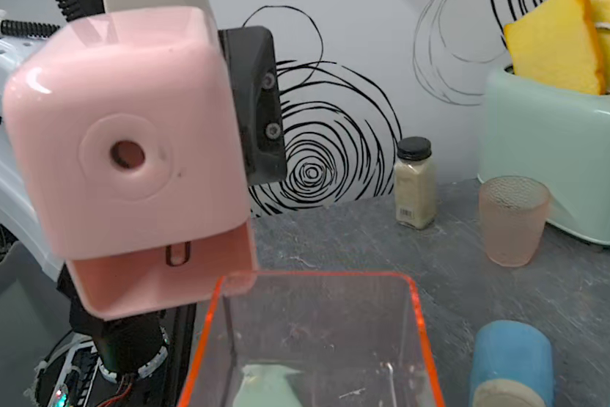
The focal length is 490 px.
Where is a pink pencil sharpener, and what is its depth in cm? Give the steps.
Pixel: (118, 105)
Edge pixels: (25, 184), (239, 139)
Apparent size = √((239 − 25)² + (184 − 139)²) = 219 px
Real size ≈ 5.2 cm
Depth = focal length × real size ÷ apparent size = 490 × 5.2 ÷ 219 = 11.6 cm
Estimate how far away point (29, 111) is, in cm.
11.0
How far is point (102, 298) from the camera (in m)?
0.136
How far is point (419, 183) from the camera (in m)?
0.617
